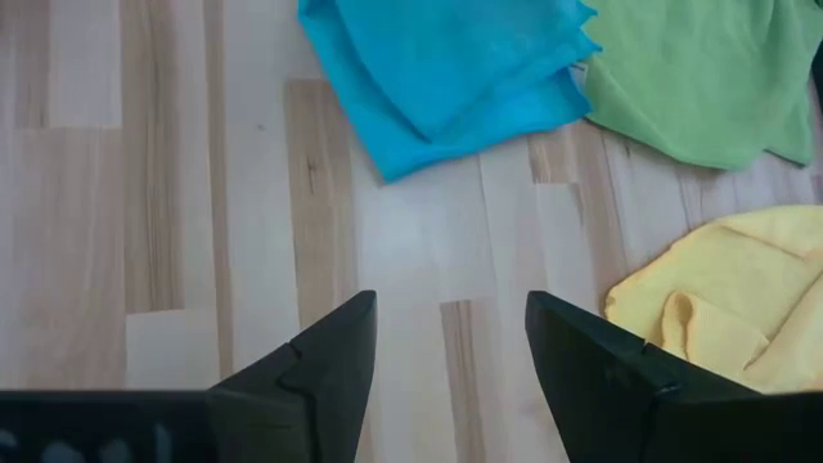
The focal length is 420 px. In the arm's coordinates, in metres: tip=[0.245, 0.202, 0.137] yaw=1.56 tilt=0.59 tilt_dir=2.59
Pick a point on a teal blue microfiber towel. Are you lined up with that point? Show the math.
Teal blue microfiber towel: at (446, 68)
Where the gripper would land: (348, 298)
Gap right in the image ≈ 0.061 m
Gap up in the image ≈ 0.156 m
Image right, in the arm's axes = (cos(yaw), sin(yaw)) = (cos(1.56), sin(1.56)) = (0.011, 1.000)
Image up, in the arm's axes = (-sin(yaw), cos(yaw)) = (-1.000, 0.011)
Move = gap right × image right + gap up × image up = 0.061 × (0.011, 1.000) + 0.156 × (-1.000, 0.011) = (-0.155, 0.063) m
New position = tip + move = (0.245, 0.202) + (-0.155, 0.063) = (0.090, 0.265) m
Length of the move = √((-0.155)² + 0.063²) = 0.167 m
Lined up (within 0.02 m)? 0.167 ≥ 0.02, so no
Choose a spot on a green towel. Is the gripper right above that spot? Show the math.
Green towel: at (698, 72)
Where the gripper would land: (348, 298)
Gap right in the image ≈ 0.332 m
Gap up in the image ≈ 0.214 m
Image right, in the arm's axes = (cos(yaw), sin(yaw)) = (cos(1.56), sin(1.56)) = (0.011, 1.000)
Image up, in the arm's axes = (-sin(yaw), cos(yaw)) = (-1.000, 0.011)
Move = gap right × image right + gap up × image up = 0.332 × (0.011, 1.000) + 0.214 × (-1.000, 0.011) = (-0.210, 0.334) m
New position = tip + move = (0.245, 0.202) + (-0.210, 0.334) = (0.035, 0.536) m
Length of the move = √((-0.210)² + 0.334²) = 0.395 m
Lined up (within 0.02 m)? 0.395 ≥ 0.02, so no
